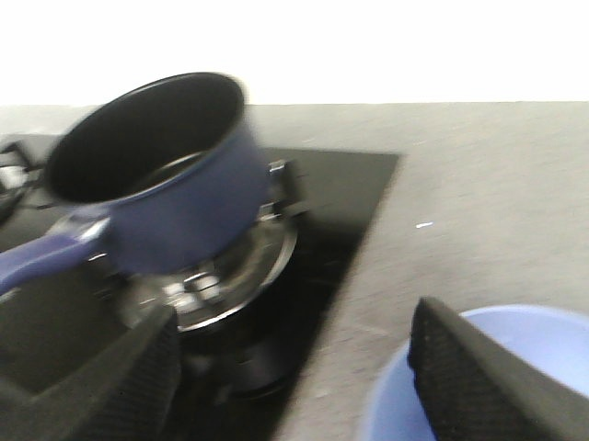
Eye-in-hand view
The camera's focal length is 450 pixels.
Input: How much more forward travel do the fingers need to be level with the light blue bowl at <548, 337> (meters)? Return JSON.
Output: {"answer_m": 0.105}
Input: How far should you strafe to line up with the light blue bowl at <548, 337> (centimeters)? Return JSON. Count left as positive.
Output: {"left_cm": -13.6}
